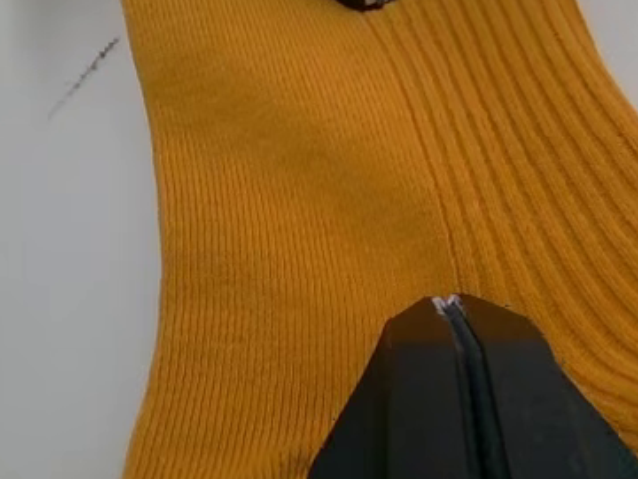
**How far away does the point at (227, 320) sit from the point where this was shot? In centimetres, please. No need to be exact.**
Maybe 10 centimetres.

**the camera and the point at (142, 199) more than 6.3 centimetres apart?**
yep

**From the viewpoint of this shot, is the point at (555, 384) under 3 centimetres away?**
nope

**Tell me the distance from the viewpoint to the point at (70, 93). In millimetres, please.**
Looks like 130 millimetres.

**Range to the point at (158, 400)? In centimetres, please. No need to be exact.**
9 centimetres or so.

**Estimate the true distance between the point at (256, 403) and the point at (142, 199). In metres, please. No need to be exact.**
Somewhere around 0.04 metres.

